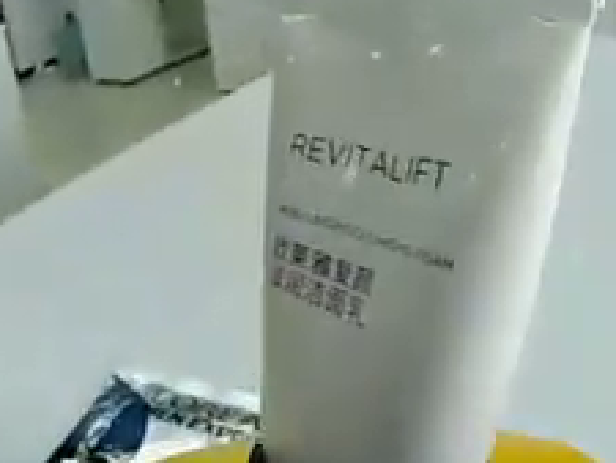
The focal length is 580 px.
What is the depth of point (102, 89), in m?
3.414
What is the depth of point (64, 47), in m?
3.761
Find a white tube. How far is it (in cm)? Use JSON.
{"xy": [422, 91], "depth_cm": 7.3}
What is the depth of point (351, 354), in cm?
7.9
